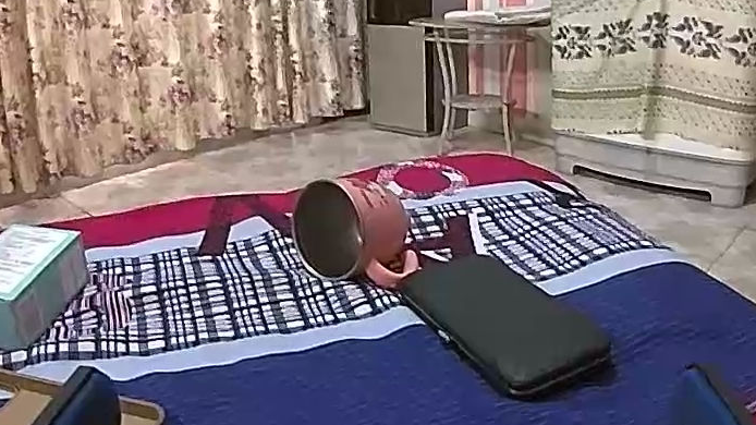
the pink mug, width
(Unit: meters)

0.093

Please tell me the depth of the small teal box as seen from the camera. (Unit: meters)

0.432

